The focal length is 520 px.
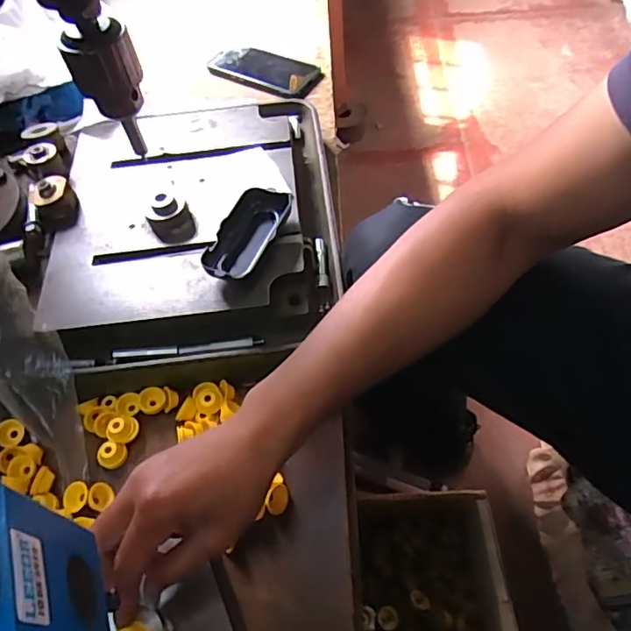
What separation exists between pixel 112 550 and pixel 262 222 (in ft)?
1.050

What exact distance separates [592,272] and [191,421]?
382 mm

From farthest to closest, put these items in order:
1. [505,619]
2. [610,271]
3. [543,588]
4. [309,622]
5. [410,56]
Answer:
1. [410,56]
2. [543,588]
3. [505,619]
4. [610,271]
5. [309,622]

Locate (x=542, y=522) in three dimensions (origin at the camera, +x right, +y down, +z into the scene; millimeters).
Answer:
(328, 300, 758)

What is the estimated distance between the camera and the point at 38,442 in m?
0.467

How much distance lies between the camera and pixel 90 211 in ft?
1.800

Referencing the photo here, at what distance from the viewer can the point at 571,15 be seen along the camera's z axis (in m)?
1.511

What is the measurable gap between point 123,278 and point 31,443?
16.8 centimetres

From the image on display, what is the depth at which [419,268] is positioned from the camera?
0.372 m

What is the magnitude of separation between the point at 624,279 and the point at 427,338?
0.671 feet

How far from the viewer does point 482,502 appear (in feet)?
2.076

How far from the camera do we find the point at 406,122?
1.334m

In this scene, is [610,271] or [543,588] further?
[543,588]

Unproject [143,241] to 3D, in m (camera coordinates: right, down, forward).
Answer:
(-0.173, -0.075, 0.526)

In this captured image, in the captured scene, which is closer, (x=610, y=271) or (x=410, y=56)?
(x=610, y=271)

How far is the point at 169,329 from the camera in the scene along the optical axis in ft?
1.578

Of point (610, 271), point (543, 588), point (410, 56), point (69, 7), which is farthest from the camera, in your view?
point (410, 56)

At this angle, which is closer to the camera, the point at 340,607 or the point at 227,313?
the point at 340,607

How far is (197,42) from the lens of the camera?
1.191 meters

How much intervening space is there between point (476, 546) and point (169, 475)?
1.628ft

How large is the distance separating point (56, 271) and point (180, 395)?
0.577 ft

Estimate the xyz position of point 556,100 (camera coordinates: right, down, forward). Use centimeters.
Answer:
(61.9, -55.1, 134.0)

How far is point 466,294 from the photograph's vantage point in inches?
15.06
